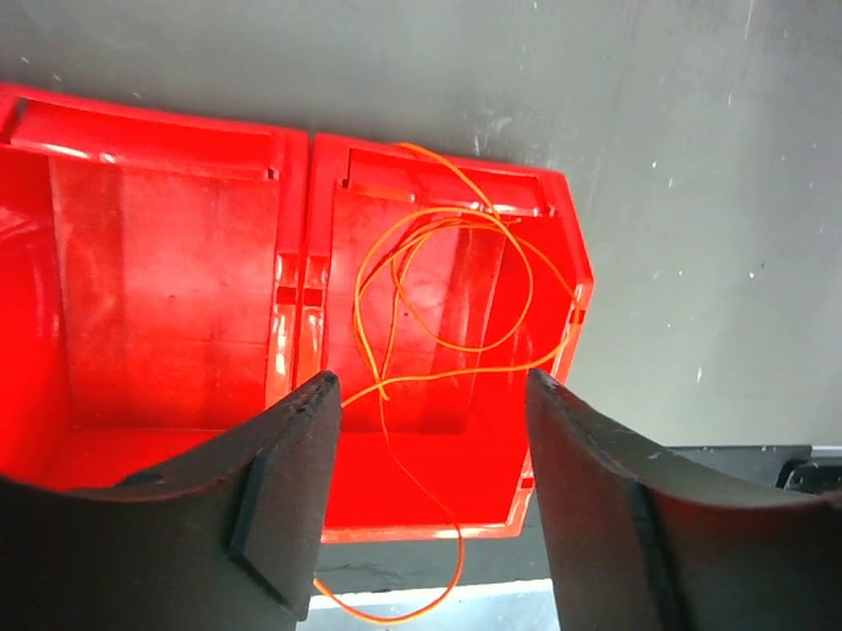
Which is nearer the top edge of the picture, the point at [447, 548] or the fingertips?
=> the fingertips
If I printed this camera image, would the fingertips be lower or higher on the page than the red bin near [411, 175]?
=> lower
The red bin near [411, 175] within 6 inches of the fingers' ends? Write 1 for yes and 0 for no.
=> 1
